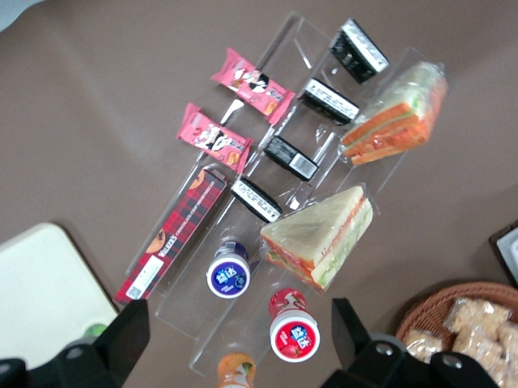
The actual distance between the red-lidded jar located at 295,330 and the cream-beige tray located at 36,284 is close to 49.7 centimetres.
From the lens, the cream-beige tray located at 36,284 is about 56.0 centimetres away.
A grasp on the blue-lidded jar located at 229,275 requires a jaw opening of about 5.3 centimetres.
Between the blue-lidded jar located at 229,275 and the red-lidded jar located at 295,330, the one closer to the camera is the red-lidded jar.
